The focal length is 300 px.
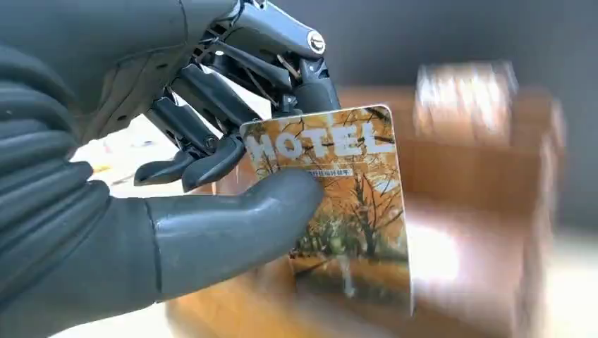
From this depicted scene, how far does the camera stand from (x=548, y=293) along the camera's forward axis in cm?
19.9

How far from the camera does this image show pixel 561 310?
18.7 cm

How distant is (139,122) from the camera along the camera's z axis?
2.754 feet

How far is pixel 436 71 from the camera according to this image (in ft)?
0.82

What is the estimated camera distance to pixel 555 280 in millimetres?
211

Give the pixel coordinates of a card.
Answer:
(345, 204)
